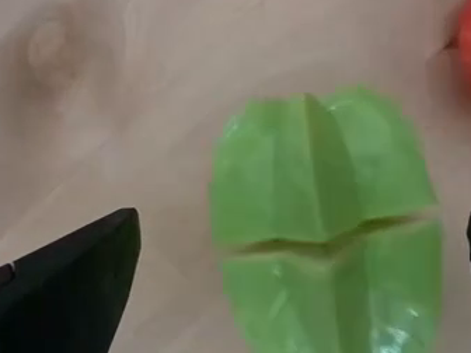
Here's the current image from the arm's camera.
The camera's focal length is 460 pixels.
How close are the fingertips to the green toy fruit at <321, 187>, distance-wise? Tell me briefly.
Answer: It measures 0.8in.
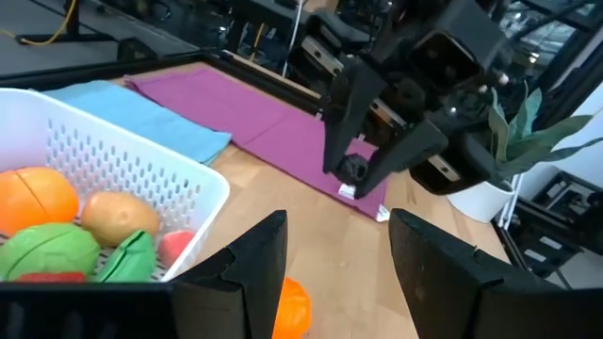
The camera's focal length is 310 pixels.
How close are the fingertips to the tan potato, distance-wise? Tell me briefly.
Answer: It measures 7.9in.
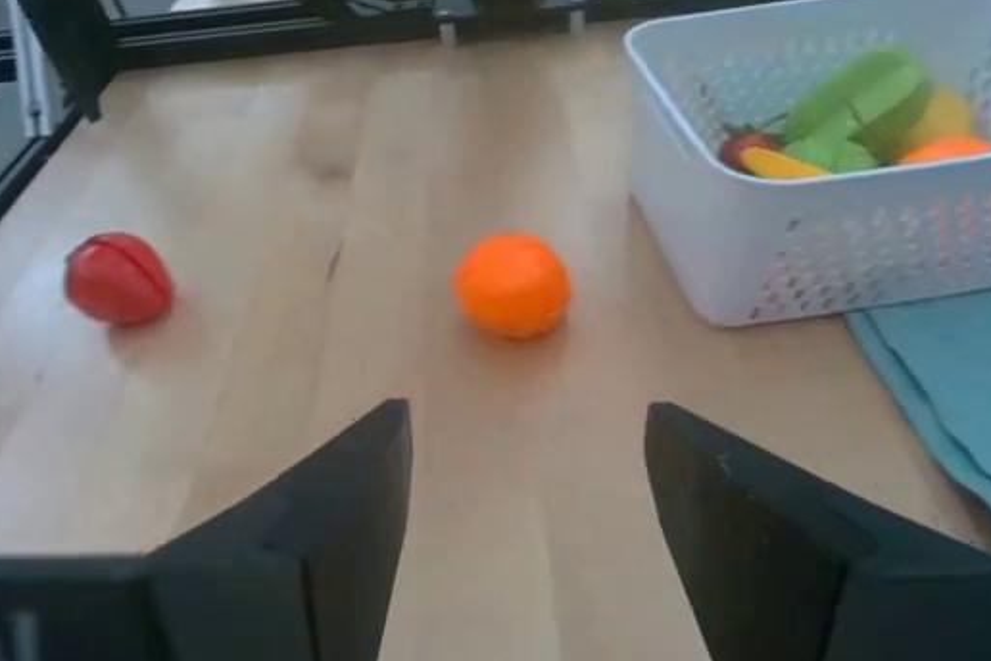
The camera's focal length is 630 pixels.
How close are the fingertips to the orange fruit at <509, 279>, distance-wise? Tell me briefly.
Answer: It measures 6.7in.
